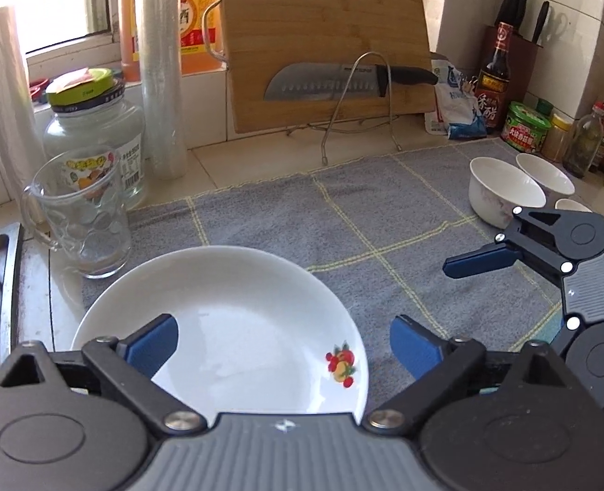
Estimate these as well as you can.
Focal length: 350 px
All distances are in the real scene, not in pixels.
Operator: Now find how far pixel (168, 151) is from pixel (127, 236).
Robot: 0.140 meters
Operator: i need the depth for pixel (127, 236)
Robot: 0.291 meters
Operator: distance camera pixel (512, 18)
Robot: 0.559 meters
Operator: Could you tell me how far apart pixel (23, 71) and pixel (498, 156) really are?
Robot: 0.731 meters
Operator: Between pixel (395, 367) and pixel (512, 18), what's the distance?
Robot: 0.800 meters
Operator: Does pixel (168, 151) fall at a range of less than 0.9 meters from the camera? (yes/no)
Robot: yes
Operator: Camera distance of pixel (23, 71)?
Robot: 0.233 meters
